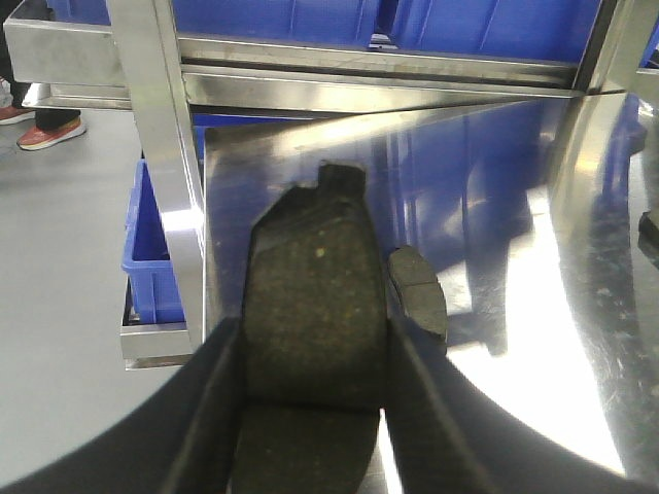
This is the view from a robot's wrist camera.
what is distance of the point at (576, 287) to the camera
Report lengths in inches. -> 16.6 inches.
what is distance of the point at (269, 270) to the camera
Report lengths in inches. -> 4.4 inches.
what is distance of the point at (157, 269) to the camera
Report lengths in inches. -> 34.5 inches.
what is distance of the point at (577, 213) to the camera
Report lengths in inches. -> 19.8 inches.
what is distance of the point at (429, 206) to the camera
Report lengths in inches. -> 20.2 inches.
